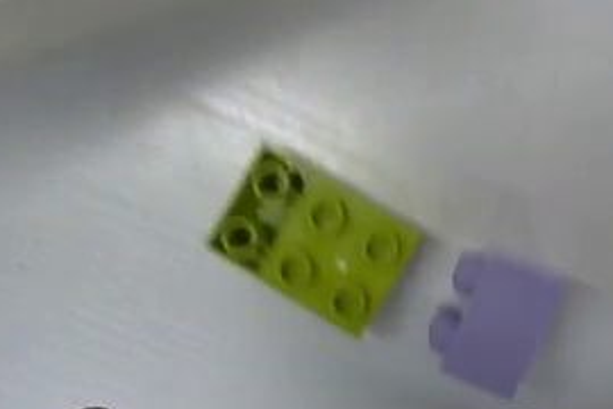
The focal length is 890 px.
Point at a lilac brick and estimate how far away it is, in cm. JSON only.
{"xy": [486, 337], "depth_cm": 21.6}
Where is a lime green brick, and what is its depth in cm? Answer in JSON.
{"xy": [305, 232], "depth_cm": 22.8}
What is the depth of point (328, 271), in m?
0.23
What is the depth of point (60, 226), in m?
0.25
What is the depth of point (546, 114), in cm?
23.7
